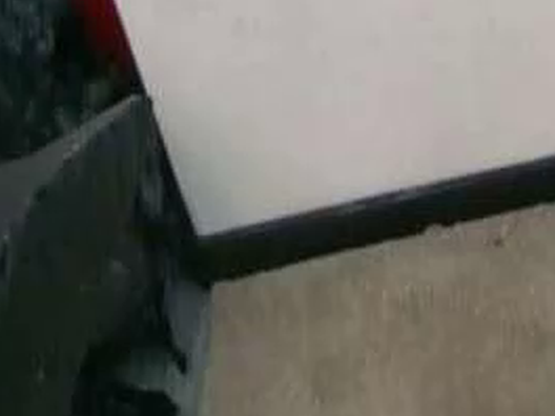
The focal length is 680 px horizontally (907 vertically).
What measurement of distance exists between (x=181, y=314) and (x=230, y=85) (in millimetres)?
210

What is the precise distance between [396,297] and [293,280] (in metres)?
0.123

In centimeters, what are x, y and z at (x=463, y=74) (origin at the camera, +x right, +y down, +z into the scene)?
(19.0, -10.1, 66.4)

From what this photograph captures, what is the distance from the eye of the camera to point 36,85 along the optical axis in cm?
68.1

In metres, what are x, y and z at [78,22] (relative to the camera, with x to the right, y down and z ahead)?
(-0.201, -0.145, 0.720)

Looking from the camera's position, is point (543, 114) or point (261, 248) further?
point (261, 248)

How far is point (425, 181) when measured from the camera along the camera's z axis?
0.746 m

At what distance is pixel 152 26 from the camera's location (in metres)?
0.649

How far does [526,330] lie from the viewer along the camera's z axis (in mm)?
680

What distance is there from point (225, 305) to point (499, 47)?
0.377 m

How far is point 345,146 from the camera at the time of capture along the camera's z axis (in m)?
0.721

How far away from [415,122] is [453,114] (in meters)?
0.040

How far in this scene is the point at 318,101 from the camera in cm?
69.1

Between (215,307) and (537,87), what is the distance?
405 mm

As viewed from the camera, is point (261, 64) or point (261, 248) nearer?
point (261, 64)

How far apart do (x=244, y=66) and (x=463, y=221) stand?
289mm

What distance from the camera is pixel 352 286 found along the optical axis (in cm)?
76.8

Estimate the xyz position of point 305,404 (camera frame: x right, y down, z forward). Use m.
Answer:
(0.033, 0.148, 0.709)

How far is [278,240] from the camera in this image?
0.791m

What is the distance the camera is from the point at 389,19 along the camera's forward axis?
0.634 m
